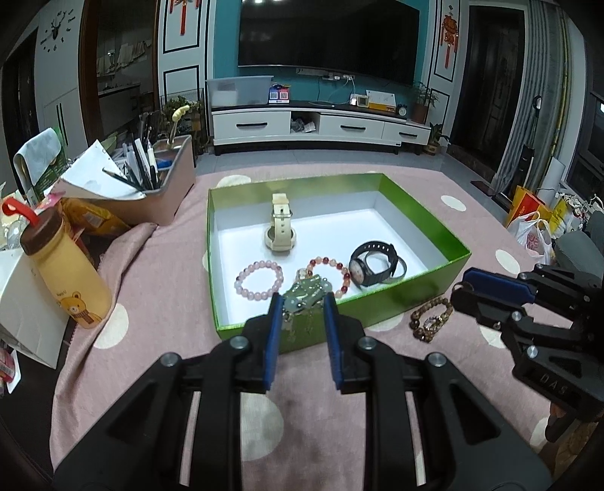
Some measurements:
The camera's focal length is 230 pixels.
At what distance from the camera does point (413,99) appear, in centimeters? 191.4 centimeters
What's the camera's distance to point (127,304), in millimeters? 216 millimeters
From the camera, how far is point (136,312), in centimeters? 21.2 centimeters
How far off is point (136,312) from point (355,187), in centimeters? 36.0 centimeters
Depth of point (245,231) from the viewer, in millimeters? 333 millimeters
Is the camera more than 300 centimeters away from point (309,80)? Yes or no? no
